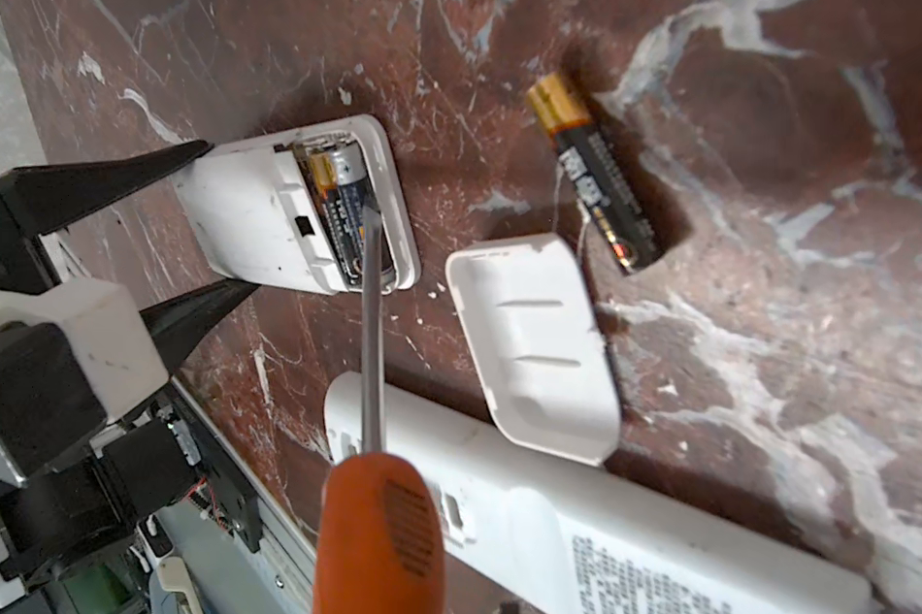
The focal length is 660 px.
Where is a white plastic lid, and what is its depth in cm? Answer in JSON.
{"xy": [518, 288], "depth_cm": 17.6}
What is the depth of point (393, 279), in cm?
21.4
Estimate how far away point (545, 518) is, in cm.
17.6
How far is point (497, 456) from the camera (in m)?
0.194
